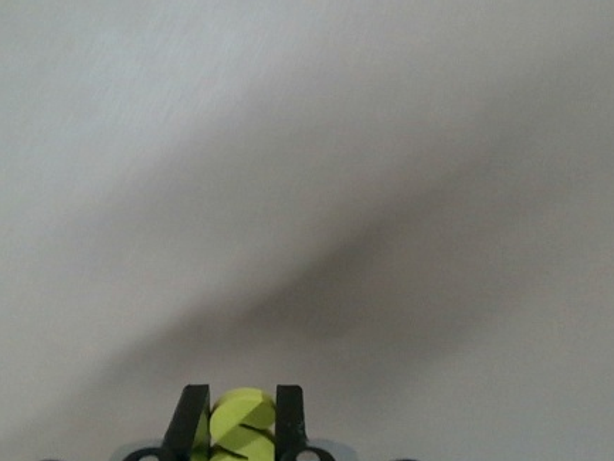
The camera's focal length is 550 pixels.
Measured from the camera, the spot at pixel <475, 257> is 24.7 centimetres away.
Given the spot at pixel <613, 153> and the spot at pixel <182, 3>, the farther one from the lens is the spot at pixel <613, 153>.
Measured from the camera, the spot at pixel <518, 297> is 25.3 centimetres away.
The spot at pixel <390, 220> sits 23.9 centimetres from the camera.
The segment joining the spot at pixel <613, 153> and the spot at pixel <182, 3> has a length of 19.3 centimetres.
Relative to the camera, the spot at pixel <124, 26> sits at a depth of 21.0 centimetres.
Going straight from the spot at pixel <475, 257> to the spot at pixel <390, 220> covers 4.2 centimetres.
